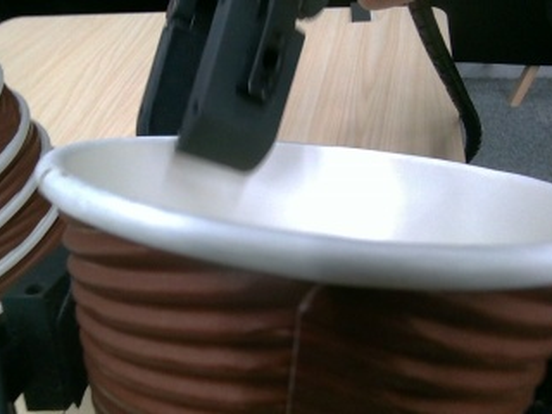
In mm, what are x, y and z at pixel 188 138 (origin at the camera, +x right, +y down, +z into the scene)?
(-21, -17, 90)

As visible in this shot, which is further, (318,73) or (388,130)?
(318,73)

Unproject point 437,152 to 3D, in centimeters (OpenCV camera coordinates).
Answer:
(11.4, -3.9, 27.2)

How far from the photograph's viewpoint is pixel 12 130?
0.115 m

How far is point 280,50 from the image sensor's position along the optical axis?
3.69 inches

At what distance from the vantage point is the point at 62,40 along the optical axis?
18.27 inches

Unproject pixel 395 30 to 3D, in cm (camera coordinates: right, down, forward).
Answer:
(12.6, -18.8, 40.4)

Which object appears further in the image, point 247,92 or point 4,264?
point 4,264

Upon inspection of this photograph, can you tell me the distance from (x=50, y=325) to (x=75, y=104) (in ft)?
1.177

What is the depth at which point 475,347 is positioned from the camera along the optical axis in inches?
1.95

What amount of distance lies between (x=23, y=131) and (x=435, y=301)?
132mm

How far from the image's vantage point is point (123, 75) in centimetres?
39.1

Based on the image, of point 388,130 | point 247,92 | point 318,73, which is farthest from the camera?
point 318,73

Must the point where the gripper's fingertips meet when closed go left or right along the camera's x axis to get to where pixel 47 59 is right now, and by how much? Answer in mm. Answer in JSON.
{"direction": "left", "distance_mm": 281}

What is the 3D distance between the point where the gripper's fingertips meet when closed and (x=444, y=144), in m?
0.210

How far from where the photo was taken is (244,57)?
0.294 feet

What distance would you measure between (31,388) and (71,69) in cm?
43.6

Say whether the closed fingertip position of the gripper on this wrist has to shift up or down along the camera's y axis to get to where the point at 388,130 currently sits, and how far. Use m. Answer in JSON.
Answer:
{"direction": "up", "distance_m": 0.065}

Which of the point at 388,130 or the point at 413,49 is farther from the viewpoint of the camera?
the point at 413,49

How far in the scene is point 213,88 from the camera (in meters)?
0.087

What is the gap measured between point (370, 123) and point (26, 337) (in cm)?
28.0

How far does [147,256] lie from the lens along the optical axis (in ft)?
0.155

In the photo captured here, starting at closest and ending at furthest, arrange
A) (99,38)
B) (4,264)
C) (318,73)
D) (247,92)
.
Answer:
(247,92)
(4,264)
(318,73)
(99,38)

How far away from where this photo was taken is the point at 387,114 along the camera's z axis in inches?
12.06

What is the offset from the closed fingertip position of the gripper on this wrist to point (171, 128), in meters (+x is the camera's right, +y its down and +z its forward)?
(-0.037, -0.032, 0.007)

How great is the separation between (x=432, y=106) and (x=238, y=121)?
0.865 feet
